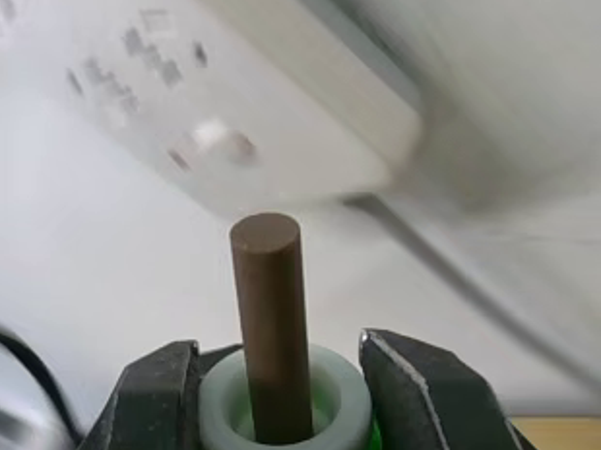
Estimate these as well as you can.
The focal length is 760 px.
1. depth from camera for the spot at pixel (x=264, y=282)
[A] 115 millimetres
[B] 78 millimetres
B
2. I'd like to know the distance between the spot at pixel (x=278, y=84) and the spot at pixel (x=553, y=225).
[A] 114 millimetres
[B] 183 millimetres
A
3. How far does the spot at pixel (x=318, y=187) lie from the point of view of this shot?
[A] 74 millimetres
[B] 125 millimetres
[C] 212 millimetres
C
4. How far does the spot at pixel (x=278, y=84) lie from the point of view of this shot?
[A] 81 millimetres
[B] 54 millimetres
[C] 121 millimetres
[D] 181 millimetres
D
5. I want the one farther from the camera, the spot at pixel (x=553, y=225) or the spot at pixel (x=295, y=427).
[A] the spot at pixel (x=295, y=427)
[B] the spot at pixel (x=553, y=225)
B
